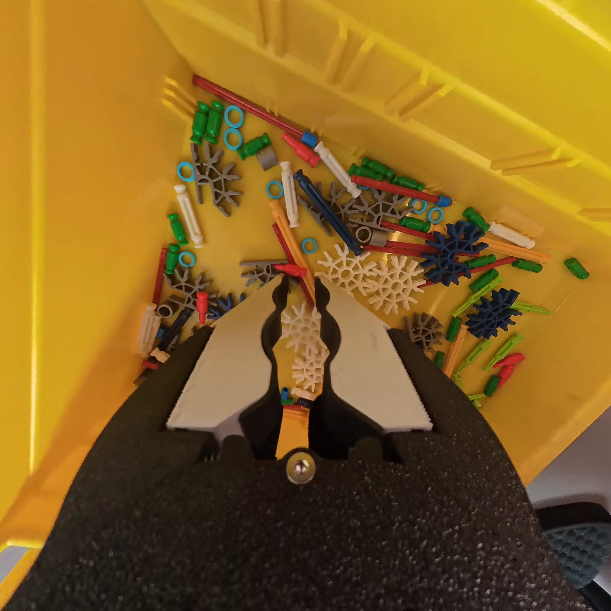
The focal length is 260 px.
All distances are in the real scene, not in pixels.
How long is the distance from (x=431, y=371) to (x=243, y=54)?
0.123m

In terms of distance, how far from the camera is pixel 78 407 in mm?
123

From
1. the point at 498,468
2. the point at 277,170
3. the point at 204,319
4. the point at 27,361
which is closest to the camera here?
the point at 498,468

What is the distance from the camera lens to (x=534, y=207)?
0.116 m

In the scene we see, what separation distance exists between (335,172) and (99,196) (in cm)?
10.3

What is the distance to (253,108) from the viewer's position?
12.3 centimetres

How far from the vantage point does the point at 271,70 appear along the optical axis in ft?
0.298

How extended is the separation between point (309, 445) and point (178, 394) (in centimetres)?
15.1

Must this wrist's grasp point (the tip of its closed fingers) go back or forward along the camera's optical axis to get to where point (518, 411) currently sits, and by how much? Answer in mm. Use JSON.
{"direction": "forward", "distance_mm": 35}

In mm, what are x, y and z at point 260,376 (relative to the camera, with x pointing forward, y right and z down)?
(77, -14, 21)

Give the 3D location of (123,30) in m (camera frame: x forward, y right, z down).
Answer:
(0.078, -0.055, -0.083)

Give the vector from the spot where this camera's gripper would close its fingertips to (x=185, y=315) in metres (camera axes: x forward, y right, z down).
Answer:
(0.007, -0.075, 0.020)

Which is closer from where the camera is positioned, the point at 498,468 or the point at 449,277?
the point at 498,468

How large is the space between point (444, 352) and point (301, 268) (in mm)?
126

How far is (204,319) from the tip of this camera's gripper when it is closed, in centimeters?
6.7

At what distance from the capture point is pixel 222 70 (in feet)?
0.343

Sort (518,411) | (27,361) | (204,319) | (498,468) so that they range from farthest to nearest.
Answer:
1. (518,411)
2. (204,319)
3. (27,361)
4. (498,468)

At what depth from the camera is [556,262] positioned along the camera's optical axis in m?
0.169

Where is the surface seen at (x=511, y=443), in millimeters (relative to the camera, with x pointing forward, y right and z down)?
(186, 149, 100)

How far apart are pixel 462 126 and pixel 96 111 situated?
0.116m

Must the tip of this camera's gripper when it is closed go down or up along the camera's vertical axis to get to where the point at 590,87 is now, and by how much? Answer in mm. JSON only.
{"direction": "up", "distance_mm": 32}

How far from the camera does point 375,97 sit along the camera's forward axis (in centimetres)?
8.5

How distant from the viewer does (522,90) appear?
0.062 m

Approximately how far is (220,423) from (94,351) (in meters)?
0.096

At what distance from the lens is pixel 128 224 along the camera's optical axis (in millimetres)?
112

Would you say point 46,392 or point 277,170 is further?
point 277,170
